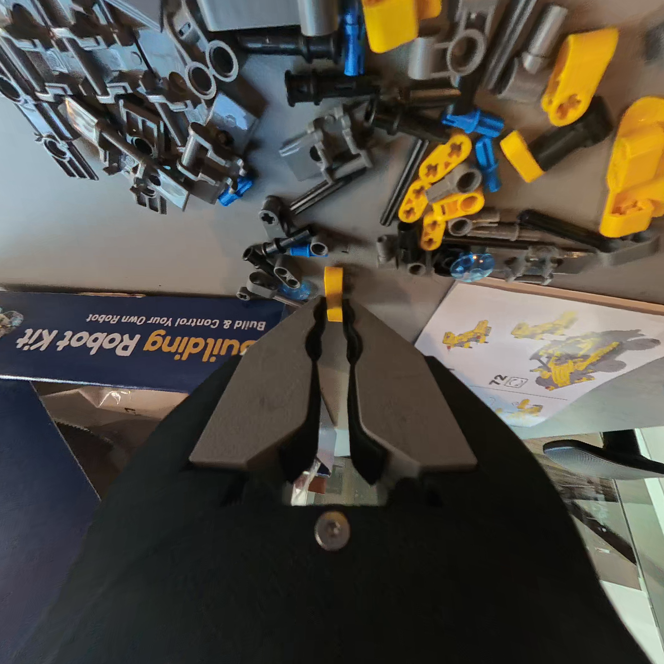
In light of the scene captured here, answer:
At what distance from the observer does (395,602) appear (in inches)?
1.68

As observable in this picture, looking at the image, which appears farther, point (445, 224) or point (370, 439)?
point (445, 224)

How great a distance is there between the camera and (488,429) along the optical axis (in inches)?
2.82

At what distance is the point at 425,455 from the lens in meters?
0.066

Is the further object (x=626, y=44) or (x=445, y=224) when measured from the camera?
(x=445, y=224)

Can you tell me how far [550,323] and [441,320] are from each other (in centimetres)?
5.2

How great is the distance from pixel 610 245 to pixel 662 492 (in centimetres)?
260.3

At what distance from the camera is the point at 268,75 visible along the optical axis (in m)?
0.075

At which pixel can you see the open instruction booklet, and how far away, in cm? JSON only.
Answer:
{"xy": [551, 356], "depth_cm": 17.3}

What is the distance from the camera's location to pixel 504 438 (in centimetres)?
6.9

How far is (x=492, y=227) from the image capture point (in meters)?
0.100

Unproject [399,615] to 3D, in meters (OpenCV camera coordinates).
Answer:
(0.010, 0.040, 0.042)

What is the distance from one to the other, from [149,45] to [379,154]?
0.210ft

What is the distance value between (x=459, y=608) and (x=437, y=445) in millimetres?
30

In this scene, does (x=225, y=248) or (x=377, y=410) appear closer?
(x=377, y=410)

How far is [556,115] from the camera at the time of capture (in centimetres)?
6.8

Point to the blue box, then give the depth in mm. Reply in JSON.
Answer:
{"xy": [132, 341], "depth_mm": 156}

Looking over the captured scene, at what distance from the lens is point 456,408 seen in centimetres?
7.7

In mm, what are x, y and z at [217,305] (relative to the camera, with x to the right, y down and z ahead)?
(-65, -15, 165)

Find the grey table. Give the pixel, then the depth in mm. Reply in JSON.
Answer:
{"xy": [84, 236], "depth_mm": 143}
